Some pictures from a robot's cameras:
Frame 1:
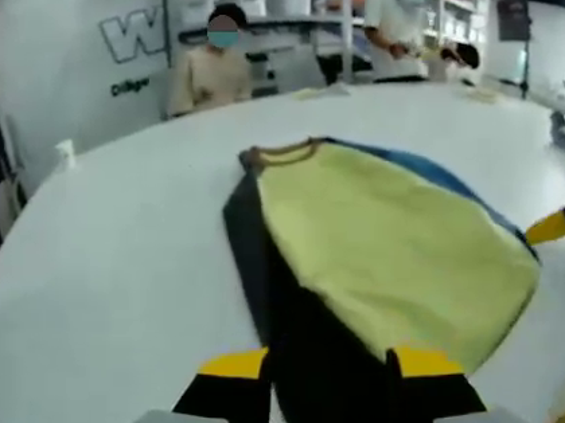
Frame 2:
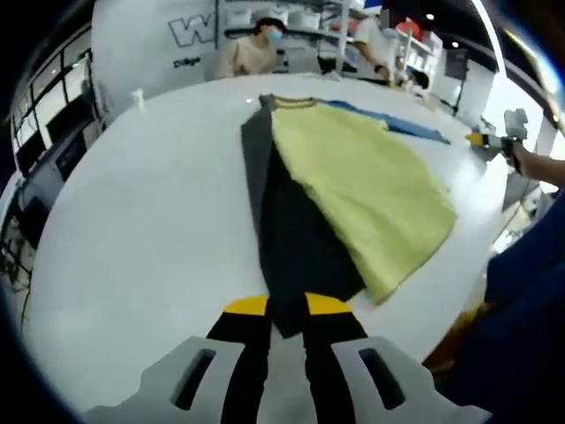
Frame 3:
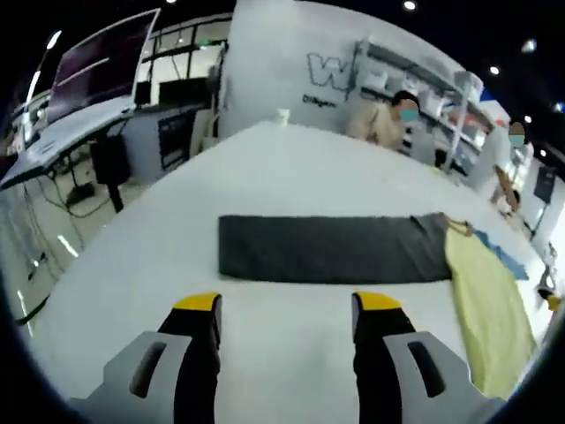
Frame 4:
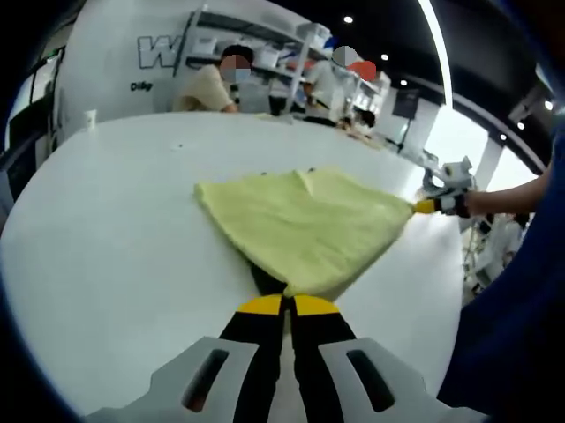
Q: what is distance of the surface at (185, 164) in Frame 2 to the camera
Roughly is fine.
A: 23 cm
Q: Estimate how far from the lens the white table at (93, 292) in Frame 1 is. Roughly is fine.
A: 26 cm
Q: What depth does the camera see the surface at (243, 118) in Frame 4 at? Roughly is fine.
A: 84 cm
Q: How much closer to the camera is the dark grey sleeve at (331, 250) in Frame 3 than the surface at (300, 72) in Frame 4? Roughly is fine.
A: 187 cm
